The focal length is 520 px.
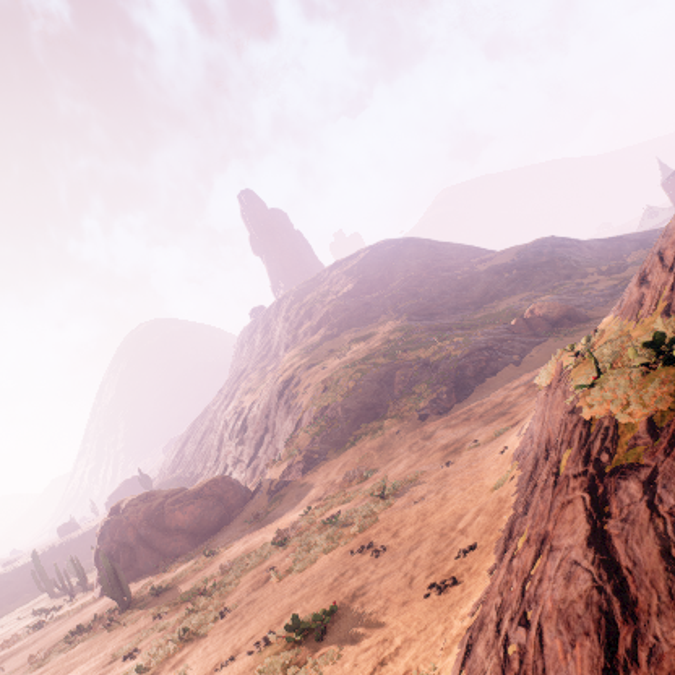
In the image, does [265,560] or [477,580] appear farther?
[265,560]

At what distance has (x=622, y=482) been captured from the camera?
5995 mm

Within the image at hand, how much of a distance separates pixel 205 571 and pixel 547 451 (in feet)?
58.2

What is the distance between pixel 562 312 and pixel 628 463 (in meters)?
39.5

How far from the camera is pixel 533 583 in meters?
6.36

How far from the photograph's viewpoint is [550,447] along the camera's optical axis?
36.8 feet

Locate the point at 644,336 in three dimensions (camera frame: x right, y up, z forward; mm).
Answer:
(5539, -32, 10174)

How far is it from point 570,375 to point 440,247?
70966 mm

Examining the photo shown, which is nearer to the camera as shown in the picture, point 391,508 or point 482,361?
point 391,508

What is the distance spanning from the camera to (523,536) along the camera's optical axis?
7654 mm

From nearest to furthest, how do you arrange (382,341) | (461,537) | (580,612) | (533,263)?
(580,612) → (461,537) → (382,341) → (533,263)

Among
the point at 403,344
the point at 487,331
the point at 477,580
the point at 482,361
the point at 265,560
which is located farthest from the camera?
the point at 403,344

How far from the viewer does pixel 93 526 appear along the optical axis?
69.0m

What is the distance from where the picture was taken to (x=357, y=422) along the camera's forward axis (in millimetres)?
36549

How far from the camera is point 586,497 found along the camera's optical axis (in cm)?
642

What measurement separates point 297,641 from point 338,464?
809 inches

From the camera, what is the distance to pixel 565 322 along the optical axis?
140ft

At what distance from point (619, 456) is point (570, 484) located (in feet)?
2.58

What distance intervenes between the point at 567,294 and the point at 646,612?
5087cm

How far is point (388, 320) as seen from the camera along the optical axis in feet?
204

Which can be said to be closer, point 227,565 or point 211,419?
point 227,565

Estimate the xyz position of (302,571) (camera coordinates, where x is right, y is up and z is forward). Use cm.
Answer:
(-115, -738, 1592)

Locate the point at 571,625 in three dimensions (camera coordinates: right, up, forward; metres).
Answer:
(2.32, -2.92, 5.39)
